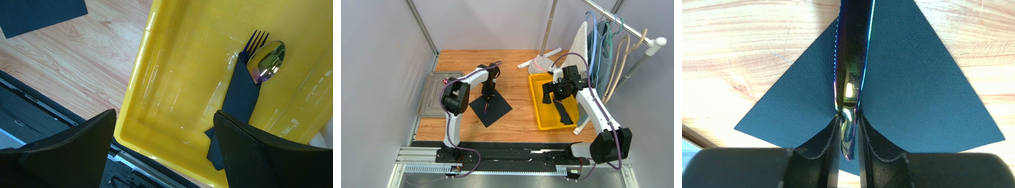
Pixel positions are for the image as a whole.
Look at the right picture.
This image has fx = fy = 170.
1. My fingers vs the iridescent serrated knife at pixel 852,59: how far apart, left to right? Give it in m. Answer in JSON. Use signs: + is left.
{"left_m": -0.002}
